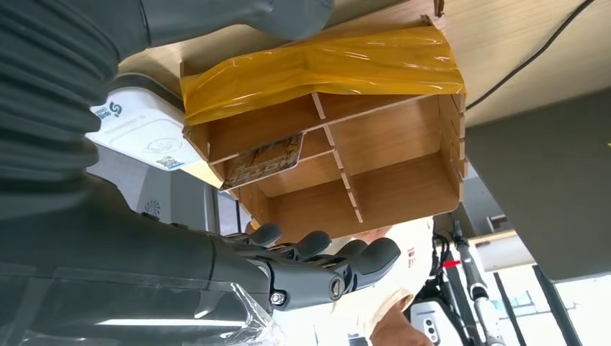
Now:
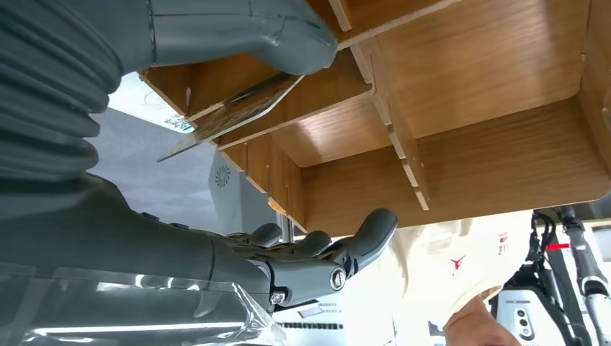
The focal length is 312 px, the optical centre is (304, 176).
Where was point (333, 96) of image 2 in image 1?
[309, 151]
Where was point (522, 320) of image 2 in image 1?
[430, 328]
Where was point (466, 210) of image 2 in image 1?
[385, 221]
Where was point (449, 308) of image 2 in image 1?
[373, 318]
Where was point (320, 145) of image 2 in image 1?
[285, 180]
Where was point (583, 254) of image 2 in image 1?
[470, 266]
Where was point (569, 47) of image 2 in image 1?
[432, 125]
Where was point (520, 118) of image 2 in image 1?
[412, 163]
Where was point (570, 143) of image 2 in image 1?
[438, 178]
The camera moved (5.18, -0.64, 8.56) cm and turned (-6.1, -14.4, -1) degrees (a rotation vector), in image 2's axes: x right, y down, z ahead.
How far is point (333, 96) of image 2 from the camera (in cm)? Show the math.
Same point in image 1: (309, 151)
Lens distortion: small
With the camera's turn undone = (309, 151) rotated by (6.1, 14.4, 1) degrees = (391, 116)
Disparity in x = 391 - 333 = 58 px
Pixels from centre = 391 - 304 = 87 px
Depth = (focal length * move right - pixels from centre * move ahead) / disparity = (312 * 5.18 - 87 * 8.56) / 58 = (1616.16 - 744.72) / 58 = 871.44 / 58 = 15.0 cm
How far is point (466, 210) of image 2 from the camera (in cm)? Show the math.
Same point in image 1: (385, 221)
Lens distortion: small
With the camera's turn undone = (385, 221) rotated by (6.1, 14.4, 1) degrees = (475, 193)
Disparity in y = 193 - 210 = -17 px
Pixels from centre = 193 - 176 = 17 px
Depth = (focal length * move down - pixels from centre * move ahead) / disparity = (312 * (-0.64) - 17 * 8.56) / (-17) = (-199.68 - 145.52) / (-17) = -345.2 / (-17) = 20.3 cm
